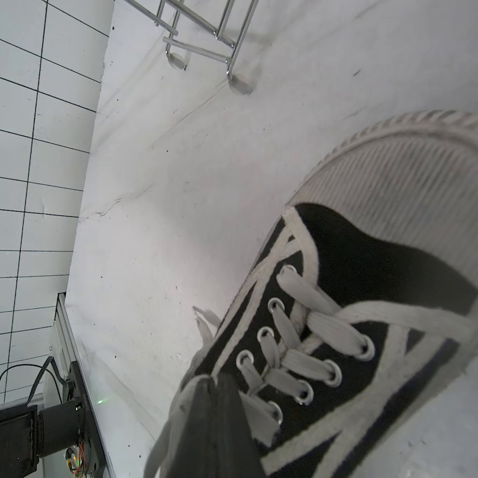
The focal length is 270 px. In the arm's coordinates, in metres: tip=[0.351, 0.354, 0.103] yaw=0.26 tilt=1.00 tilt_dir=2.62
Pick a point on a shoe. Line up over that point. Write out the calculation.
Shoe: pixel (402, 247)
Where the gripper would land: (267, 375)
Gap right in the picture: about 0.050 m
Gap up in the picture: about 0.048 m
Picture right, in the arm's axes = (cos(yaw), sin(yaw)) = (cos(0.26), sin(0.26)) = (0.966, 0.257)
Picture up, in the arm's axes = (-sin(yaw), cos(yaw)) = (-0.257, 0.966)
Move = gap right * picture right + gap up * picture up = 0.050 * (0.966, 0.257) + 0.048 * (-0.257, 0.966) = (0.036, 0.059) m
Goal = tip + move = (0.351, 0.354) + (0.036, 0.059) = (0.387, 0.413) m
Length of the move = sqrt(0.036^2 + 0.059^2) = 0.069 m
Lined up already (within 0.02 m)? 0.069 >= 0.02, so no
